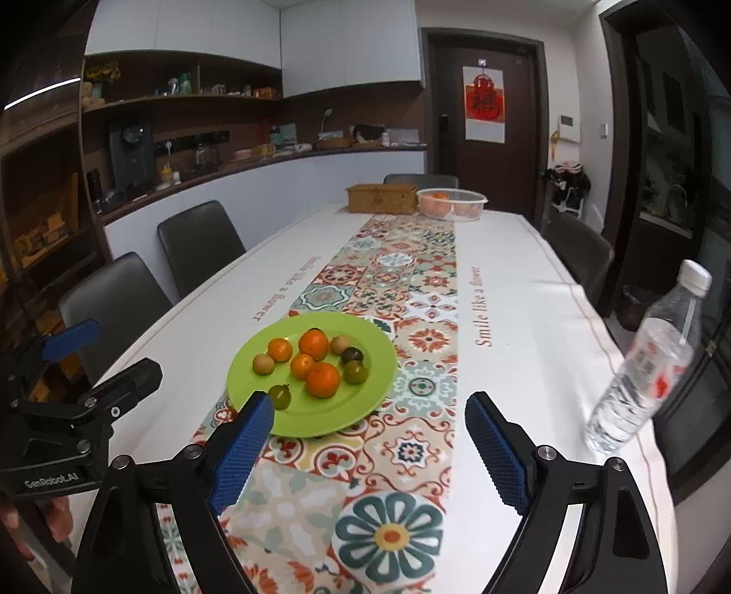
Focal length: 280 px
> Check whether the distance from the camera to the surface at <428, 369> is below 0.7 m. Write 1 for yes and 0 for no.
1
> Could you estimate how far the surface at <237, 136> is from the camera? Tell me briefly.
1.620 m from the camera.
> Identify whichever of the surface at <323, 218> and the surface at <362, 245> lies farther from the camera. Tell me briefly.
the surface at <323, 218>
